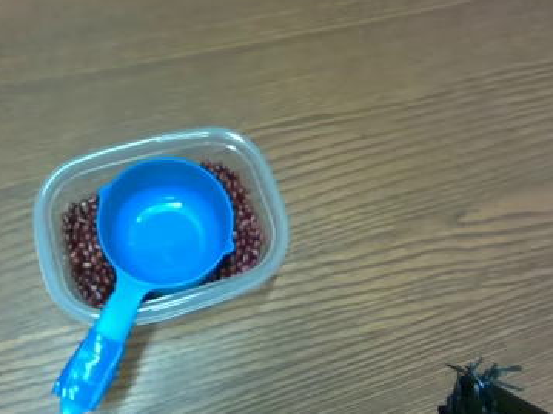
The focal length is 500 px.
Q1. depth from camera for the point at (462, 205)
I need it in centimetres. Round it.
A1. Estimated at 45 cm.

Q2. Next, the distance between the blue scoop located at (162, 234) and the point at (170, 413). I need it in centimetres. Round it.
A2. Close to 13 cm.

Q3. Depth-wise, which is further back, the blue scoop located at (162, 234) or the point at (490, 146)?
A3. The point at (490, 146).

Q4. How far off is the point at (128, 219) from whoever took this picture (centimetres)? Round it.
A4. 34 cm.

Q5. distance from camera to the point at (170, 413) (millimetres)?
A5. Maybe 341 mm.

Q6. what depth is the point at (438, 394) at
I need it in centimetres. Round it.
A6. It's about 39 cm away.

